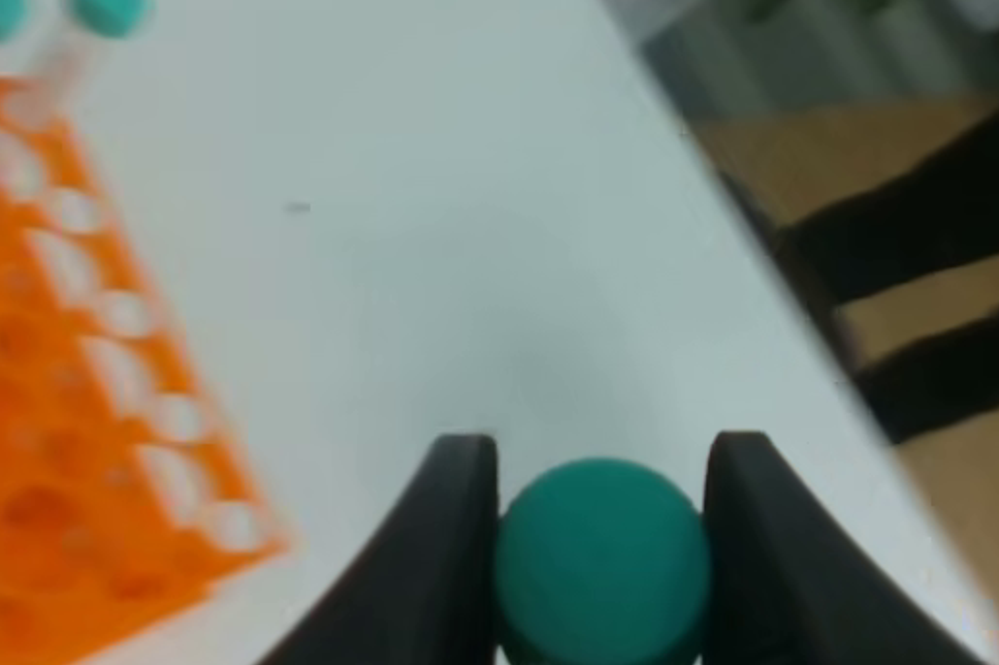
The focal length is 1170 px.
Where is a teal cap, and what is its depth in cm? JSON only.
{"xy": [604, 567], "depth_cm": 10.8}
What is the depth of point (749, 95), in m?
2.733
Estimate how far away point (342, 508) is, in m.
0.445
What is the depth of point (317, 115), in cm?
55.0
